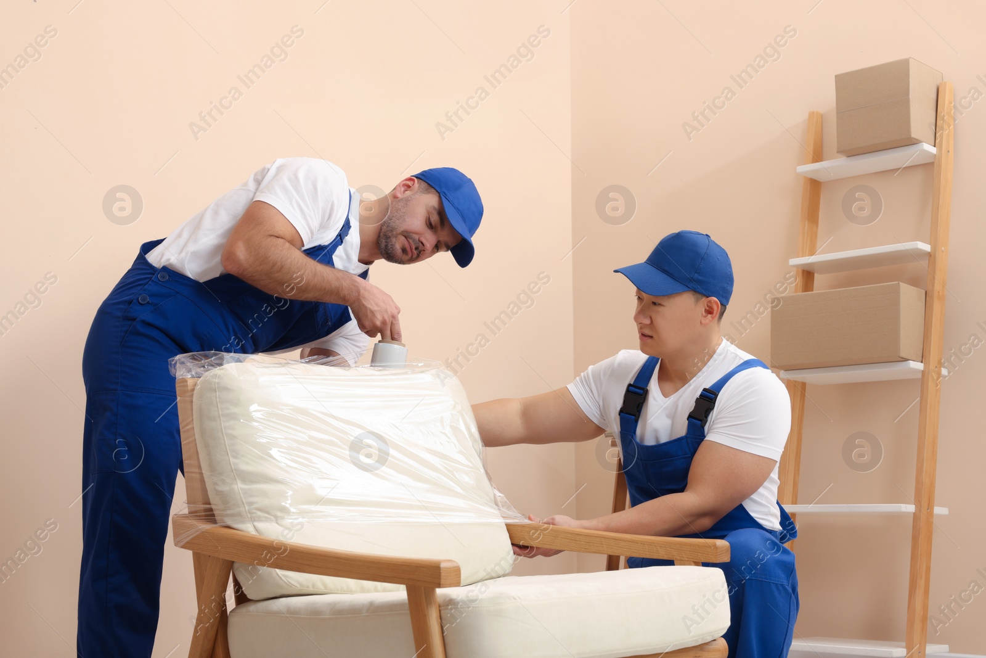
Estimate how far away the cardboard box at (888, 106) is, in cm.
234.4
